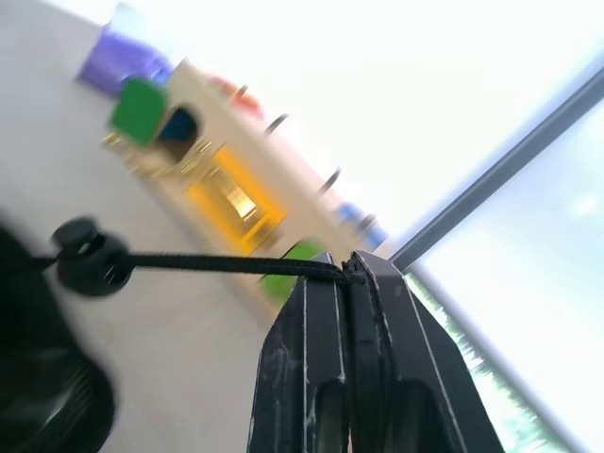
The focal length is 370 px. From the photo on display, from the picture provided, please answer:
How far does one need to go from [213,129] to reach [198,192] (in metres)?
0.066

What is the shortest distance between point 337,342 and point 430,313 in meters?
0.019

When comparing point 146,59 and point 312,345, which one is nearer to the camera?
point 312,345

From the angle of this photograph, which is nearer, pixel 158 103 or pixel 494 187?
pixel 158 103

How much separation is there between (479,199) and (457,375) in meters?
0.736

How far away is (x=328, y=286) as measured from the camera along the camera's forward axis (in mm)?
76

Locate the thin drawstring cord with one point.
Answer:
[226,264]

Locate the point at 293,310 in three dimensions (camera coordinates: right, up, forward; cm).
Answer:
(-0.1, -1.6, 7.1)

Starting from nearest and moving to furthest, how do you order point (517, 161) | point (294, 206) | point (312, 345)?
point (312, 345) < point (294, 206) < point (517, 161)

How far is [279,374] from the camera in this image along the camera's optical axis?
0.199 feet

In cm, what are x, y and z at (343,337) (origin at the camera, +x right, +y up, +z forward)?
(0.8, -2.0, 6.6)

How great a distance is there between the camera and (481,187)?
28.09 inches

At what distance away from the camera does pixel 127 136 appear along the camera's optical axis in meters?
0.383

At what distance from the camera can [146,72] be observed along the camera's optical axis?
469mm

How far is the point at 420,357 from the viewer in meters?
0.061

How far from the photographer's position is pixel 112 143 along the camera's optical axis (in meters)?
0.386

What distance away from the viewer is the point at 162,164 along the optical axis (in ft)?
1.302
